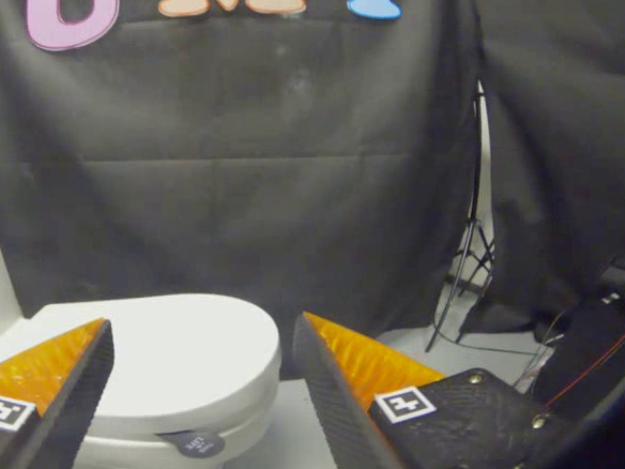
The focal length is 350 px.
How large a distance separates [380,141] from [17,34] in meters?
1.00

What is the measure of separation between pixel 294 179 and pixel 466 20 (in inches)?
32.00

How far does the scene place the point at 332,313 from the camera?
36.75 inches

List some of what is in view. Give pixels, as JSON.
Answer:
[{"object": "lid", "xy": [173, 353]}, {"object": "toilet", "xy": [154, 460]}]

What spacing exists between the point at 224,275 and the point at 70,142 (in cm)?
52.7

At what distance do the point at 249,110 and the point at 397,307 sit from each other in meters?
0.74

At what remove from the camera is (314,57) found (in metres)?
0.74

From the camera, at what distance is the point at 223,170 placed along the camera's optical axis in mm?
765

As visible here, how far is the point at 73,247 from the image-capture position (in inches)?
28.58

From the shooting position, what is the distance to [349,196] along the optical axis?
2.763ft

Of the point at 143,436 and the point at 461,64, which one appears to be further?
the point at 461,64

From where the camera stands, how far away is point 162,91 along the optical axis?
677 mm

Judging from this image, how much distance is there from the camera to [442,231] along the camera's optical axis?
994mm

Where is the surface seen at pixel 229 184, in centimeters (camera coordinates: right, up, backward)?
(-18.8, 13.0, -77.7)

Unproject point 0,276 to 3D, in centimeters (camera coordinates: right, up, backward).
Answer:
(-55.7, -11.7, -45.6)

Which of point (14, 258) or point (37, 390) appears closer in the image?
point (37, 390)

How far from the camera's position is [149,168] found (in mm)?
717

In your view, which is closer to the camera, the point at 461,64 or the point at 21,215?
the point at 21,215
